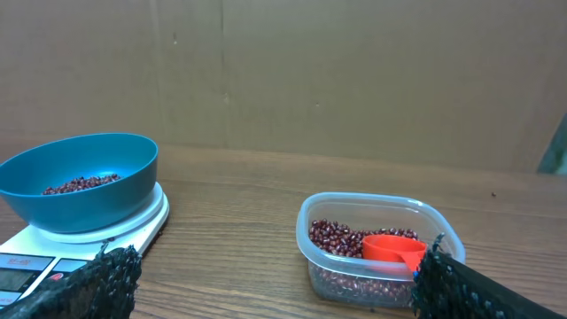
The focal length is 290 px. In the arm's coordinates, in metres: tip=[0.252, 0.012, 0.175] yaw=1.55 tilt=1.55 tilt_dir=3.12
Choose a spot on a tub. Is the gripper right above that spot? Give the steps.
Tub: at (354, 282)
Spot straight below the gripper: below the picture
Error right in the picture ≈ 0.075 m
Error up in the picture ≈ 0.121 m
Picture right, in the arm's axes = (cos(yaw), sin(yaw)) = (cos(1.55), sin(1.55)) = (0.021, 1.000)
Picture up, in the arm's axes = (-sin(yaw), cos(yaw)) = (-1.000, 0.021)
Move = error right * picture right + error up * picture up = 0.075 * (0.021, 1.000) + 0.121 * (-1.000, 0.021) = (-0.119, 0.078) m
New position = tip + move = (0.252, 0.012) + (-0.119, 0.078) = (0.133, 0.090) m
Distance to move = sqrt((-0.119)^2 + 0.078^2) = 0.142 m
Lined up (within 0.02 m)? 0.142 >= 0.02, so no
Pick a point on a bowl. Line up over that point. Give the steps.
Bowl: at (80, 181)
Spot straight below the gripper: below the picture
Error right in the picture ≈ -0.270 m
Error up in the picture ≈ 0.267 m
Picture right, in the arm's axes = (cos(yaw), sin(yaw)) = (cos(1.55), sin(1.55)) = (0.021, 1.000)
Picture up, in the arm's axes = (-sin(yaw), cos(yaw)) = (-1.000, 0.021)
Move = error right * picture right + error up * picture up = -0.270 * (0.021, 1.000) + 0.267 * (-1.000, 0.021) = (-0.273, -0.264) m
New position = tip + move = (0.252, 0.012) + (-0.273, -0.264) = (-0.021, -0.252) m
Distance to move = sqrt((-0.273)^2 + (-0.264)^2) = 0.380 m
Lined up already (within 0.02 m)? 0.380 >= 0.02, so no
